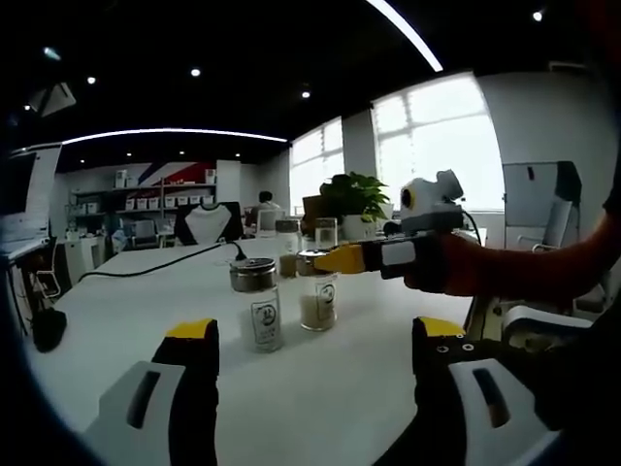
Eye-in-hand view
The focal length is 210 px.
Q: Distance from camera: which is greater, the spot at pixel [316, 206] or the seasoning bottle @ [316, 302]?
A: spot at pixel [316, 206]
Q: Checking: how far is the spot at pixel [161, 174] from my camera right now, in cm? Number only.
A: 384.8
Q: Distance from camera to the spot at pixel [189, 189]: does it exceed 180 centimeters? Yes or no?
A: Yes.
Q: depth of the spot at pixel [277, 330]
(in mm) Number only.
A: 176
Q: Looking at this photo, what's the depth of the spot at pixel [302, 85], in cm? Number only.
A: 257.7
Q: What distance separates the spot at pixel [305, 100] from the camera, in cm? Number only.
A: 300.6
